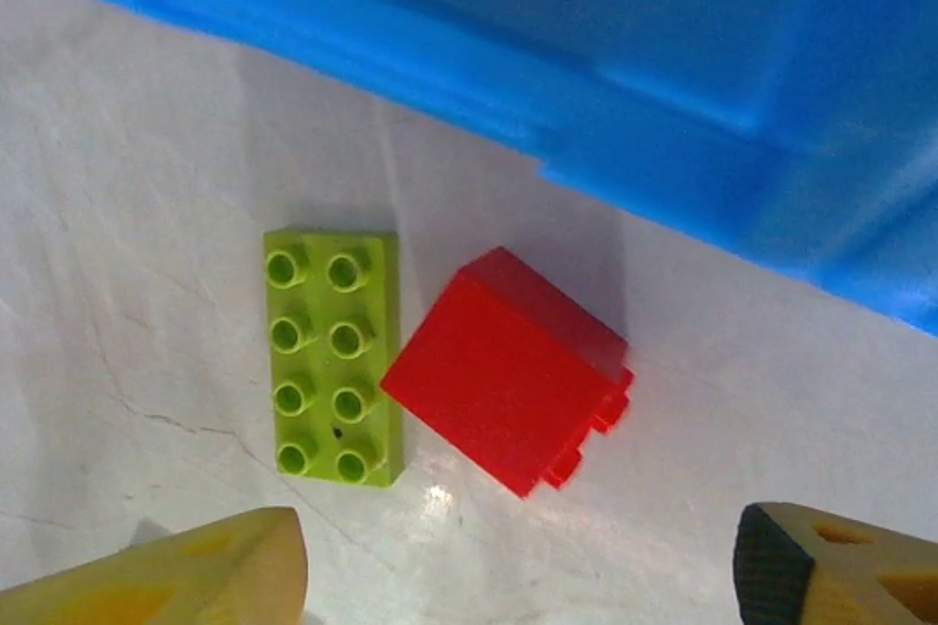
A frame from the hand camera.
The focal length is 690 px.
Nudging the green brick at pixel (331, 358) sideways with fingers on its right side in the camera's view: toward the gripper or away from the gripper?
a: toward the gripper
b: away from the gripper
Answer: b: away from the gripper
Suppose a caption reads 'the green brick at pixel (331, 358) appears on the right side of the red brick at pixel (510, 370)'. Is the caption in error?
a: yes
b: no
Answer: a: yes
